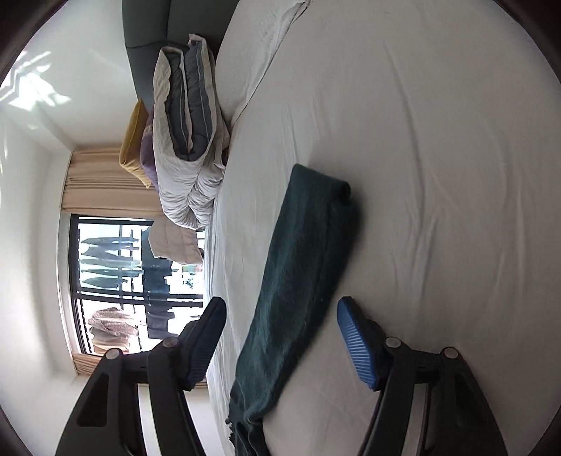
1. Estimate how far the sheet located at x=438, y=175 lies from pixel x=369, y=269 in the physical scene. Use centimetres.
6.7 cm
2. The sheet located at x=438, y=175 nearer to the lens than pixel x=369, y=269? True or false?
true
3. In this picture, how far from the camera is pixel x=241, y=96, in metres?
0.498 m
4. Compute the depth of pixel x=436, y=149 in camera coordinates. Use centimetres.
7.6 cm
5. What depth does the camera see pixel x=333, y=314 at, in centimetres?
14.7 cm
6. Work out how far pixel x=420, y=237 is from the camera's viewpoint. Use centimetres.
8.8 cm
